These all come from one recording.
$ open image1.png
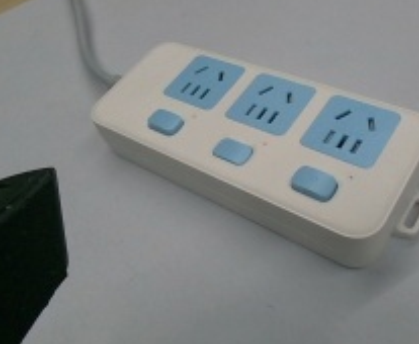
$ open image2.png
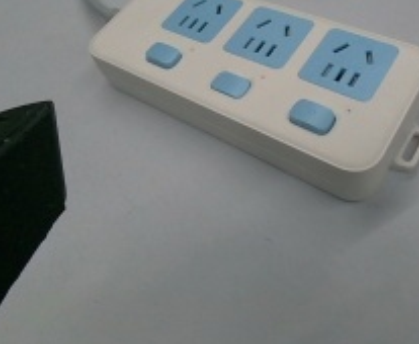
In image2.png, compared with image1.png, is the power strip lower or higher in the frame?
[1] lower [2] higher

2

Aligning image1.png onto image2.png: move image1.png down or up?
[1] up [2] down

1

